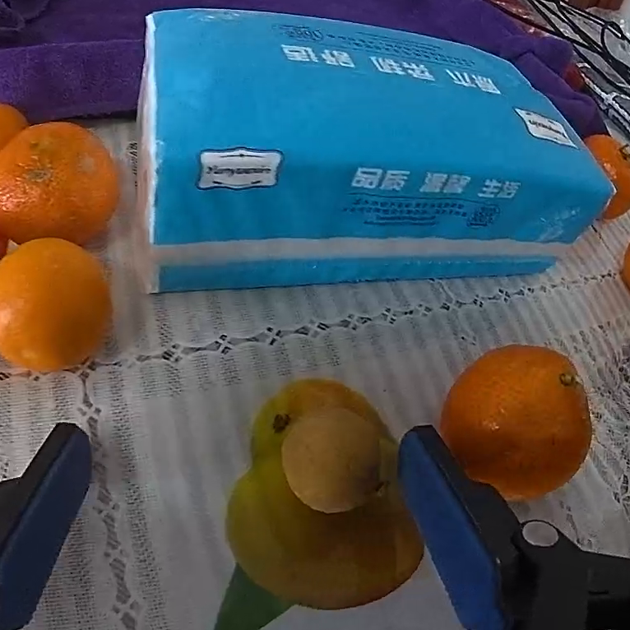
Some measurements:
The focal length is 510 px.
<question>Grasp planning: width of the small tan round fruit @ (x=333, y=447)? (in cm) Roughly is fine.</question>
<answer>~2cm</answer>
<question>How far away does the blue tissue pack sit from the point where this was shot? (in cm) Roughly is fine.</question>
<answer>~11cm</answer>
<question>distance from camera to the small tan round fruit @ (x=333, y=447)? (in cm) Roughly is fine.</question>
<answer>~11cm</answer>
